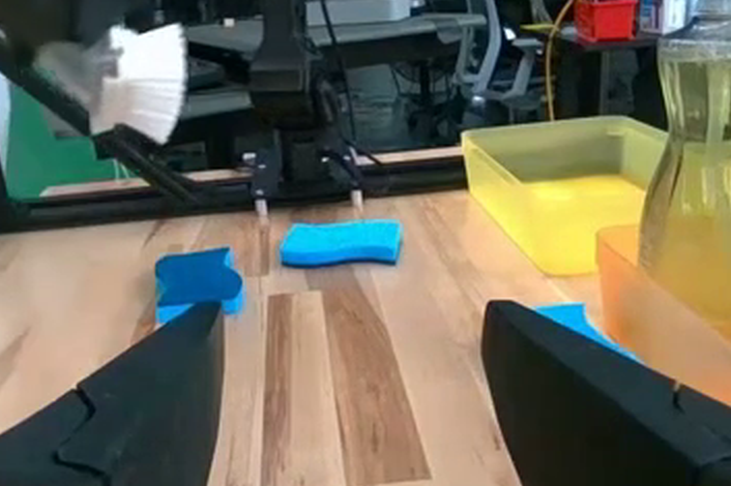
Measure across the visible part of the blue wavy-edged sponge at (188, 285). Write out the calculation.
Actual size ≈ 6.8 cm
Opposite edges: (158, 290), (240, 279)
Apparent size = √((240 - 158)² + (290 - 279)²) = 83 px
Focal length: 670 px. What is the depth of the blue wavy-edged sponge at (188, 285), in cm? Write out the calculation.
Depth = focal length · actual size / apparent size = 670 · 6.8 / 83 = 54.9 cm
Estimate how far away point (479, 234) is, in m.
0.638
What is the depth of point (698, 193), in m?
0.369
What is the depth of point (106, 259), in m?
0.672
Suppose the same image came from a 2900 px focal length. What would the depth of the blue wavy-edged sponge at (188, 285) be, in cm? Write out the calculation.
Depth = focal length · actual size / apparent size = 2900 · 6.8 / 83 = 237.6 cm
